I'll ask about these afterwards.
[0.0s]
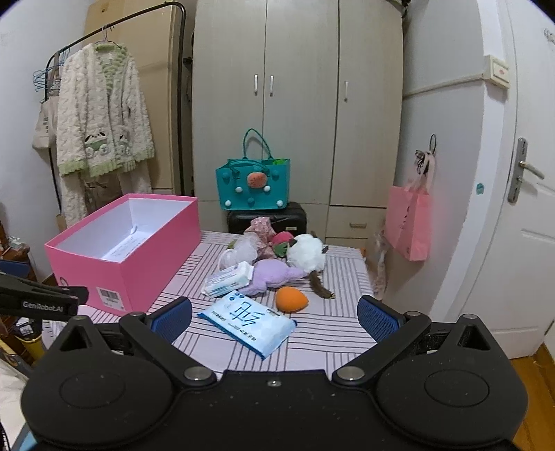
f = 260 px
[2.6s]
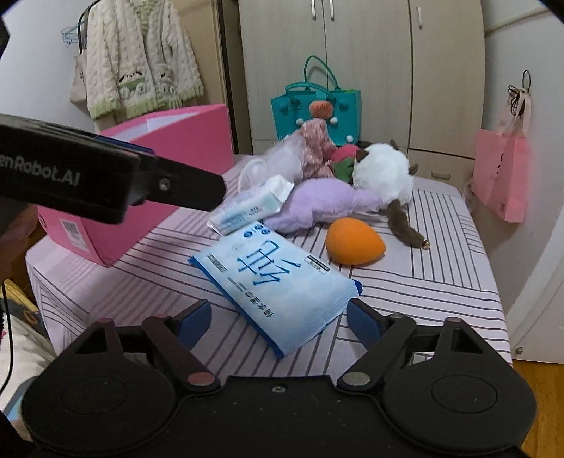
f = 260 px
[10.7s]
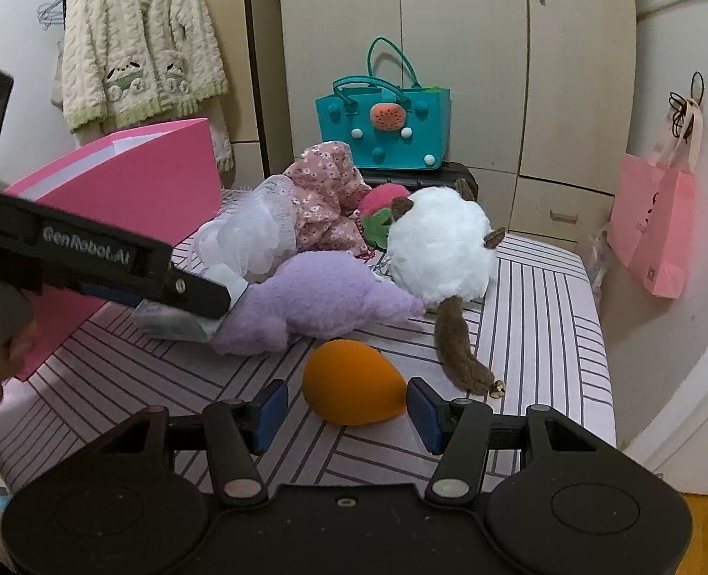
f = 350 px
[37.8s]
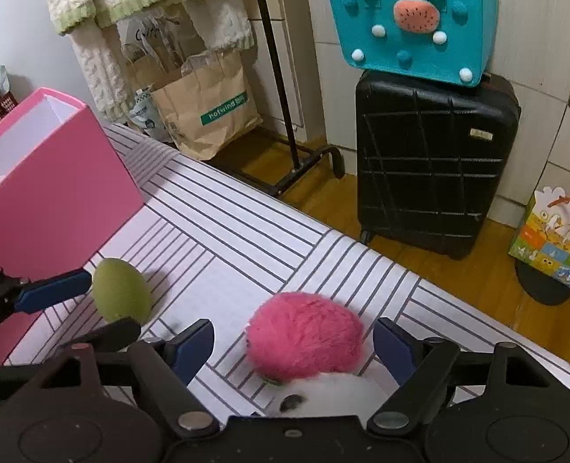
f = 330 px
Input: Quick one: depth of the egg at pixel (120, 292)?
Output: The distance from the camera to the egg at pixel (120, 292) comes out to 0.180 m.
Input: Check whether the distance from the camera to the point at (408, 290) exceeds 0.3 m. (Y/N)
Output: N
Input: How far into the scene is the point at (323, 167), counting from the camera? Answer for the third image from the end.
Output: Along the camera's viewing axis, the point at (323, 167) is 0.324 m out.
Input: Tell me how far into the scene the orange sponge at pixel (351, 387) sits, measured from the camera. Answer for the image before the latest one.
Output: The image puts the orange sponge at pixel (351, 387) at a depth of 0.145 m.
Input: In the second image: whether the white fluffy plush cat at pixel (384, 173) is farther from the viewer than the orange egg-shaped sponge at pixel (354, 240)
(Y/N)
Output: Y
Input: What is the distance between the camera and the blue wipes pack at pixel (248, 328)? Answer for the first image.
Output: The blue wipes pack at pixel (248, 328) sits 0.337 m from the camera.
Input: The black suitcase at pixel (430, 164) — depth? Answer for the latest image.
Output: In camera coordinates, the black suitcase at pixel (430, 164) has a depth of 0.650 m.
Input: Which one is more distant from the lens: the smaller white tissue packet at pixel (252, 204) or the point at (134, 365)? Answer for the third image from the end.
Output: Between the point at (134, 365) and the smaller white tissue packet at pixel (252, 204), the one that lies farther from the camera is the smaller white tissue packet at pixel (252, 204).
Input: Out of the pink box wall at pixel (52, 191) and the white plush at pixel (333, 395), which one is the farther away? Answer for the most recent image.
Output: Comparing how far the pink box wall at pixel (52, 191) and the white plush at pixel (333, 395) are from the camera, the farther is the pink box wall.
